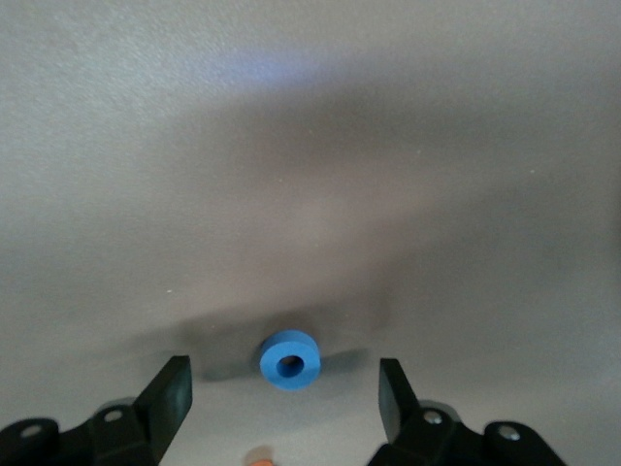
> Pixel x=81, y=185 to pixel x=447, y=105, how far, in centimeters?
Just about 13.3cm.
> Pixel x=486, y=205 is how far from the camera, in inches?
Roughly 5.6in.
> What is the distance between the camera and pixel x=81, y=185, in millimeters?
I'd say 133mm.
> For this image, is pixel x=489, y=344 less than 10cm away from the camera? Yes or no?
no
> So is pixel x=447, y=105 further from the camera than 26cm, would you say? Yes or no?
no
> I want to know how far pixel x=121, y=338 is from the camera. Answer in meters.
Its depth is about 0.154m.
